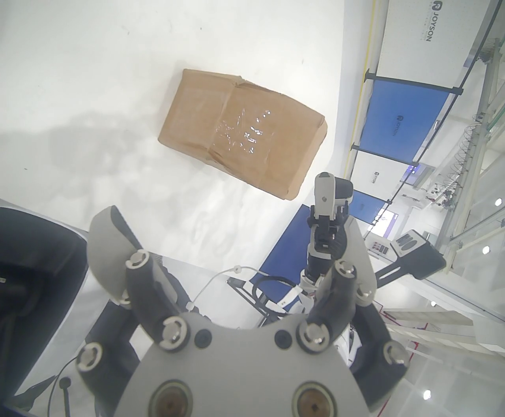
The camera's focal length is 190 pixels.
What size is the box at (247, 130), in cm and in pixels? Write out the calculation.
Actual size ≈ 15.0 cm
Endpoints: (174, 97), (312, 160)
Size in the image = √((312 − 174)² + (160 − 97)²) = 152 px
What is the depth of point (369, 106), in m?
2.980
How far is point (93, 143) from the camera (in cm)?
15.7
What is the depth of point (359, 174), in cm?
431.0
